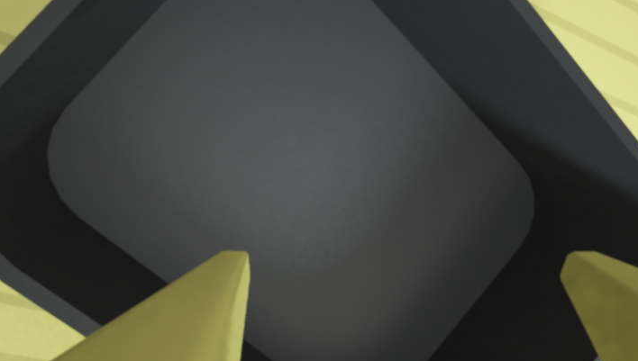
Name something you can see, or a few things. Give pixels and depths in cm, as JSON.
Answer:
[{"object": "bin", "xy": [318, 164], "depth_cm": 24.0}]

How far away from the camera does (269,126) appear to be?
9.10 inches

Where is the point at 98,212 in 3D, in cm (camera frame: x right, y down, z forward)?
(-10.3, 1.5, 21.4)

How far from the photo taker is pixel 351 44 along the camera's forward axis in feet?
0.78

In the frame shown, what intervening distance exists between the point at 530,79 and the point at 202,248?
6.67 inches

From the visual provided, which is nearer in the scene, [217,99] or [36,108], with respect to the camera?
[36,108]

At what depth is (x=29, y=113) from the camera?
16.6 cm

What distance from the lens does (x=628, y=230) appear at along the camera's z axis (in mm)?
219

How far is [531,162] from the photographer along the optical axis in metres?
0.26

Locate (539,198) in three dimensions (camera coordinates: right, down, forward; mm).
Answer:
(129, 11, 274)

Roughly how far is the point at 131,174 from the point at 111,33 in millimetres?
66

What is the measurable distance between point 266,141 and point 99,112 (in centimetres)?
7.8

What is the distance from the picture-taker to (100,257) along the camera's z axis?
19.0 cm

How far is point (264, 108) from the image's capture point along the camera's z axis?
9.03 inches

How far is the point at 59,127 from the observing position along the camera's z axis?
0.21 m

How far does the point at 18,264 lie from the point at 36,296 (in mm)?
11
